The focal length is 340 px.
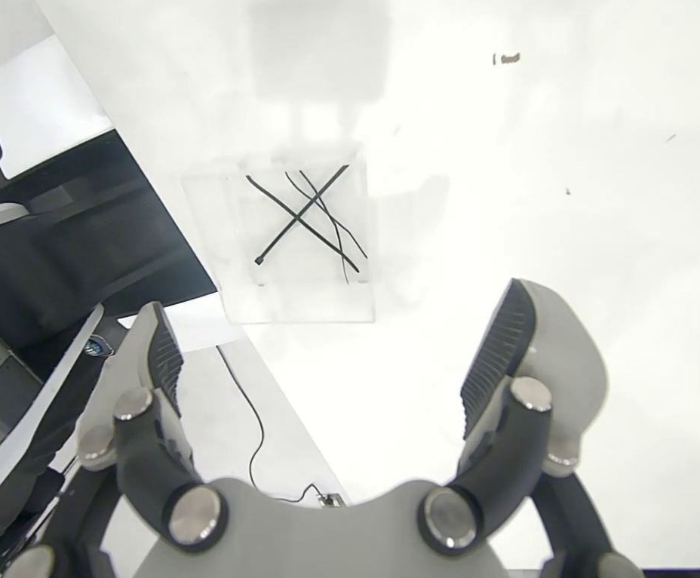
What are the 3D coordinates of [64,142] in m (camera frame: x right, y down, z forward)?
(-0.445, -0.228, 0.485)

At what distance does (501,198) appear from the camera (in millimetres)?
195

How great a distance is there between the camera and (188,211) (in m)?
0.211

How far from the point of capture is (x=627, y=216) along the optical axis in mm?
195

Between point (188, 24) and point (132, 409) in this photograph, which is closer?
point (132, 409)

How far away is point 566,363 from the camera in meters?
0.086

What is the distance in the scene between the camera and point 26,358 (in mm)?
505

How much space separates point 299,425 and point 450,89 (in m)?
1.386

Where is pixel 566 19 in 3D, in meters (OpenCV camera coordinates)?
(0.095, -0.120, 0.152)

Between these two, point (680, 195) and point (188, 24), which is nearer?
point (188, 24)

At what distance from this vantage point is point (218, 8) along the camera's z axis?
155mm

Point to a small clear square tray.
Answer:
[283, 297]

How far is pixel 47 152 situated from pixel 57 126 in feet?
0.171

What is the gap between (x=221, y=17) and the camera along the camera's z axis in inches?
6.18

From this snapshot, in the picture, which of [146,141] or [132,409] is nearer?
[132,409]

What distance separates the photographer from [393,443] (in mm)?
320

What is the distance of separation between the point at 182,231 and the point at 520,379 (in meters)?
0.215

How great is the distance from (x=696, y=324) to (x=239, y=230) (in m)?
0.295
